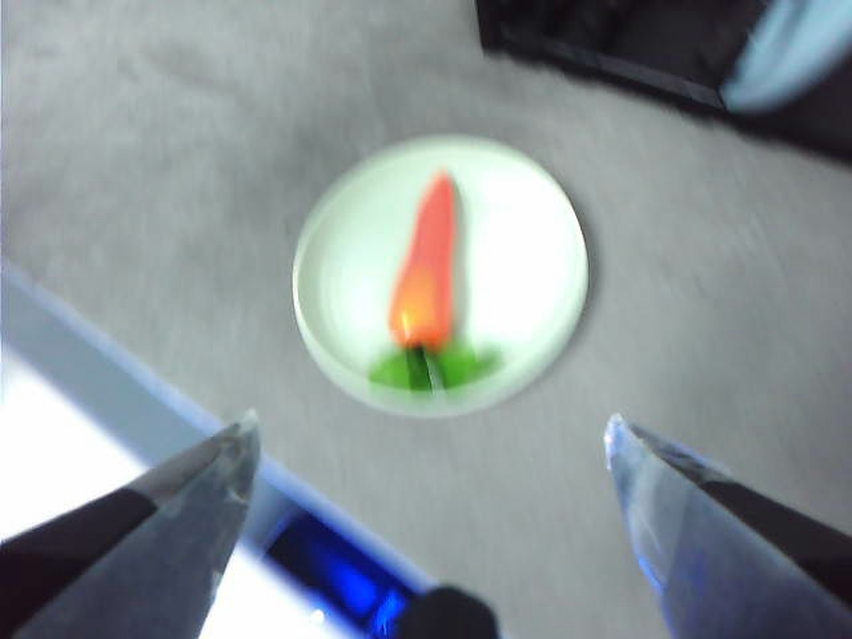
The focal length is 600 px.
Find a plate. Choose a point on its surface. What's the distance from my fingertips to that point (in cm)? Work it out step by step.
Where the fingertips would meet: pixel (436, 433), depth ≈ 13.4 cm
Plate: pixel (533, 266), depth ≈ 41.0 cm
Forward = object depth − fingertip depth = 41.0 − 13.4 = 27.6 cm
Right of the fingertips ≈ 6.6 cm
Down from the fingertips ≈ -6.1 cm
Total distance = √(forward² + right² + down²) = √(27.6² + 6.6² + (-6.1)²) = 29.0 cm
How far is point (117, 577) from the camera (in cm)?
8.1
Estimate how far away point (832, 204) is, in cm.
39.1
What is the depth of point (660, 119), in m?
0.437
